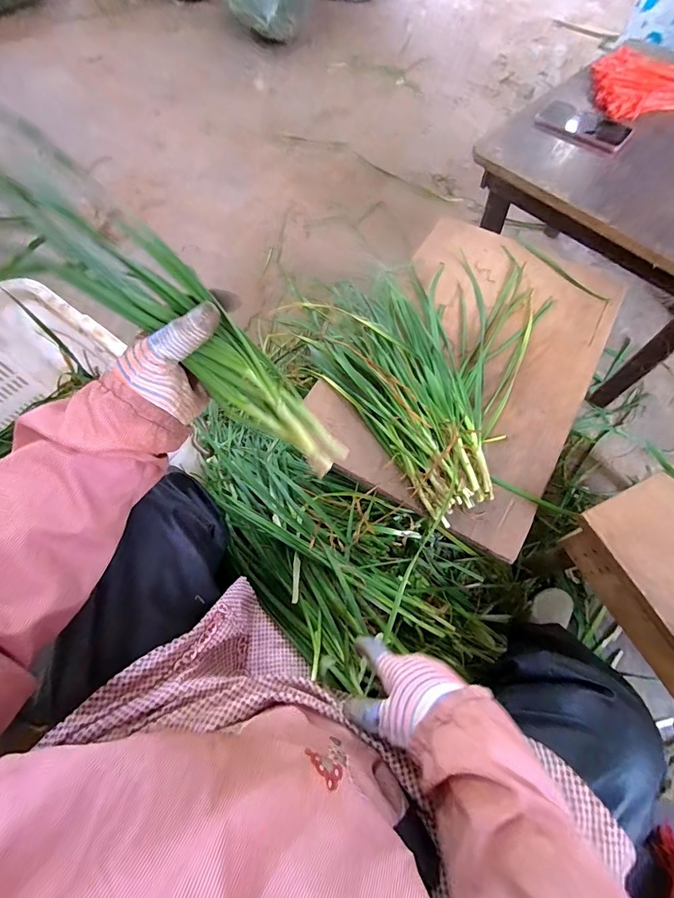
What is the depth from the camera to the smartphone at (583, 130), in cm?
76.5
